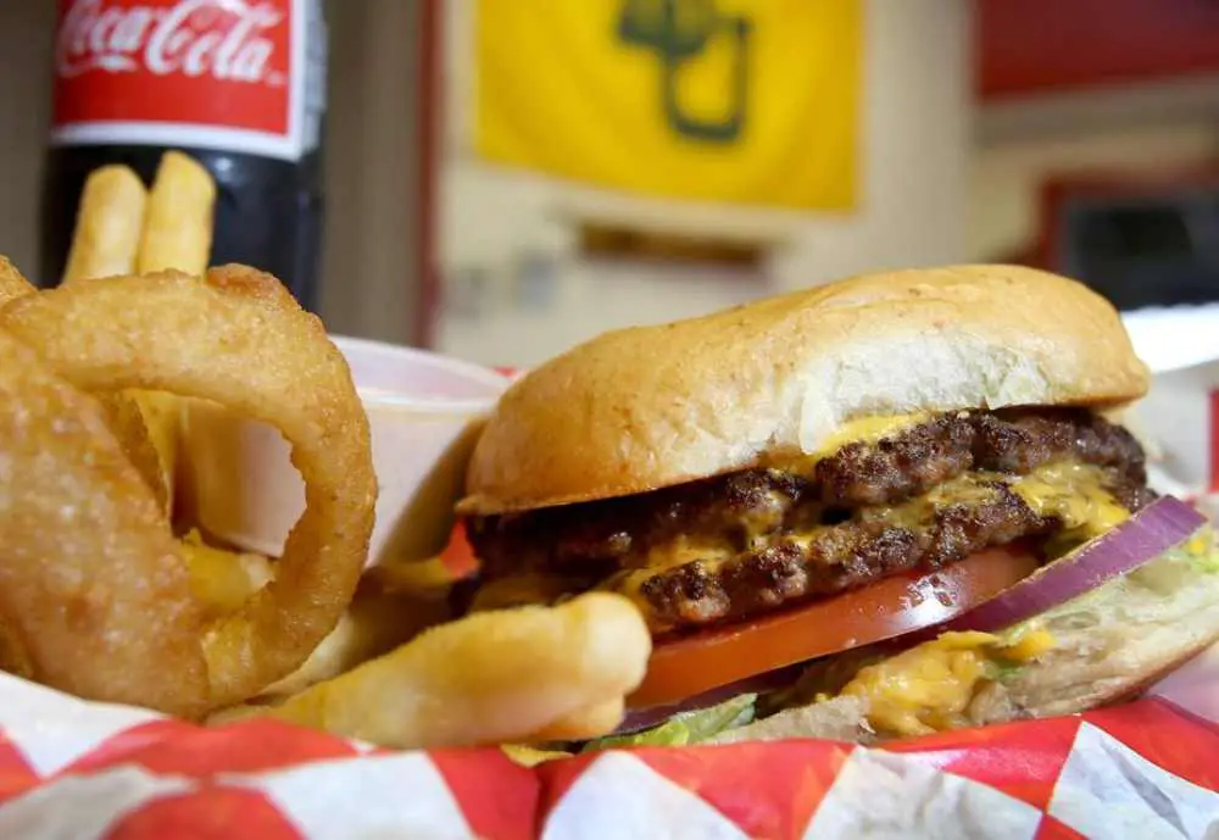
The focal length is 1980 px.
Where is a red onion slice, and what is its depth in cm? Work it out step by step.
Position in the image: (1089, 565)
Edges: (938, 630), (1196, 511)
Size in the image = sqrt((1196 - 938)^2 + (630 - 511)^2) = 284 px
Real size ≈ 4.5 cm
Depth = focal length * real size / size in the image = 1980 * 4.5 / 284 = 31.4 cm
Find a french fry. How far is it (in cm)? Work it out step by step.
Position in the image: (488, 680)
Edges: (221, 717), (649, 647)
Size in the image = sqrt((649 - 221)^2 + (717 - 647)^2) = 434 px
Real size ≈ 5.7 cm
Depth = focal length * real size / size in the image = 1980 * 5.7 / 434 = 26.0 cm
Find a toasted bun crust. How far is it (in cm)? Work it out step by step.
Position in the image: (795, 378)
Edges: (478, 446), (1117, 315)
Size in the image = sqrt((1117 - 478)^2 + (446 - 315)^2) = 652 px
Real size ≈ 10.6 cm
Depth = focal length * real size / size in the image = 1980 * 10.6 / 652 = 32.2 cm
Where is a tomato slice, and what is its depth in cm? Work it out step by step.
Position in the image: (828, 627)
Edges: (627, 700), (1036, 561)
Size in the image = sqrt((1036 - 627)^2 + (700 - 561)^2) = 432 px
Real size ≈ 6.7 cm
Depth = focal length * real size / size in the image = 1980 * 6.7 / 432 = 30.7 cm
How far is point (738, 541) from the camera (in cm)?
31.6
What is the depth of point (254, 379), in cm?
27.9
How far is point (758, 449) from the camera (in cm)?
31.1
